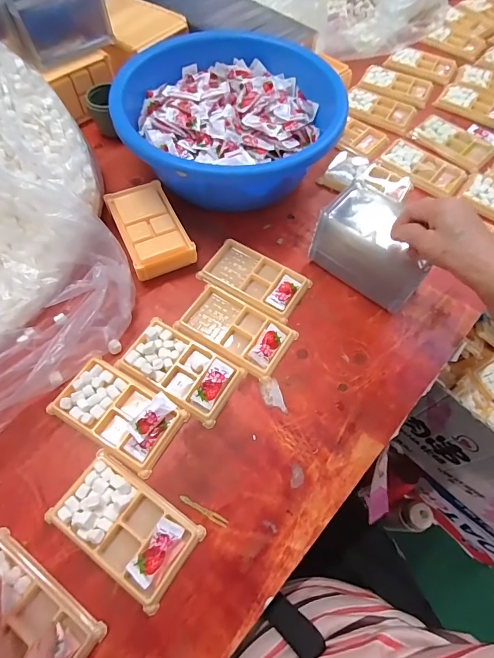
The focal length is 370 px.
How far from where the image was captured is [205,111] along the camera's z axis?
55.0cm

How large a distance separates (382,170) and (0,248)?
0.590 metres

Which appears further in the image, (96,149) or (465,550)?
(465,550)

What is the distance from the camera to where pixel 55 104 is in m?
0.508

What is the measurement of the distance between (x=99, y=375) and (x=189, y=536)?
200mm

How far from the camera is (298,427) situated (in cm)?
42.1

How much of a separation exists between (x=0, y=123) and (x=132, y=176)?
0.187 meters

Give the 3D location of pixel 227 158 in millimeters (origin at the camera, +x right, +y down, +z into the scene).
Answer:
(-27, -241, 524)

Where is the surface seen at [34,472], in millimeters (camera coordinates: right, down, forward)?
(-223, 150, 390)

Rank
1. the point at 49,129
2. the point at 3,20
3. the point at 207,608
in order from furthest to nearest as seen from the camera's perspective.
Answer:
1. the point at 3,20
2. the point at 49,129
3. the point at 207,608

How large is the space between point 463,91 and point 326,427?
2.398ft

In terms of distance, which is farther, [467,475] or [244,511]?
[467,475]

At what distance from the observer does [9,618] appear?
328 millimetres

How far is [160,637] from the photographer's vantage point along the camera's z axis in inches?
12.93

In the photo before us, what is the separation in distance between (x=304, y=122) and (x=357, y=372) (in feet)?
1.265

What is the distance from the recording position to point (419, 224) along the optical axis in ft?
1.257

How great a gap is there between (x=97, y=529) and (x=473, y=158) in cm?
77.3

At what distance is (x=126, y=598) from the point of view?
343 mm

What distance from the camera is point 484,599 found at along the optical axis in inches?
35.57

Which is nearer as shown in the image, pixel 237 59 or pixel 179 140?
pixel 179 140

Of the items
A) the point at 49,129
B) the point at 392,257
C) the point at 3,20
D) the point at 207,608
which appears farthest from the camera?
the point at 3,20

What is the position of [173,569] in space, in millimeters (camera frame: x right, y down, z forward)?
(-69, 226, 348)

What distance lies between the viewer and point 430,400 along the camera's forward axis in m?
0.615
